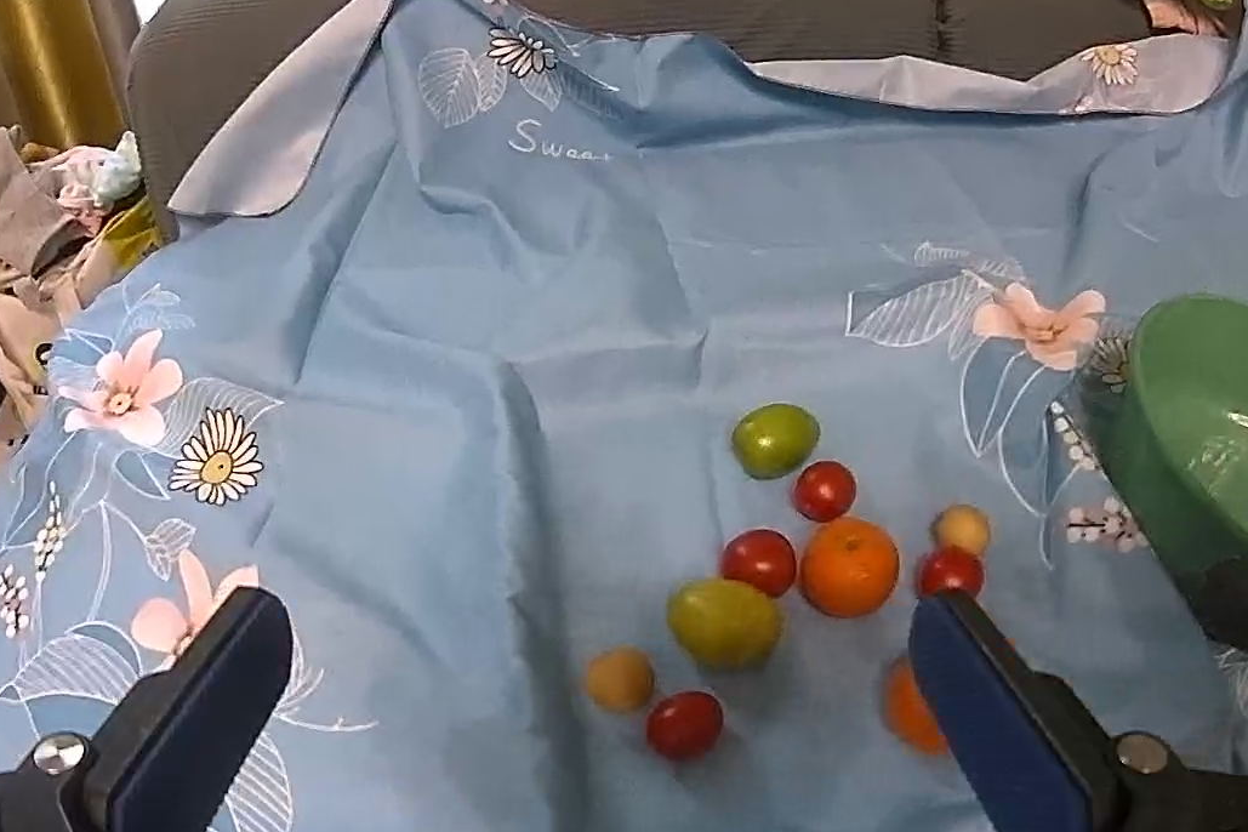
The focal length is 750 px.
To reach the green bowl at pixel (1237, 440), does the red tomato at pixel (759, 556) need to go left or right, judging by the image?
right

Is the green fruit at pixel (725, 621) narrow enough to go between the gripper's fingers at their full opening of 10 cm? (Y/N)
Y

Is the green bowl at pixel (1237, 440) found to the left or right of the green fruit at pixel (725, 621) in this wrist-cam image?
right

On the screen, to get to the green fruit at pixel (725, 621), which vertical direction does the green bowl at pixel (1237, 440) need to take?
down

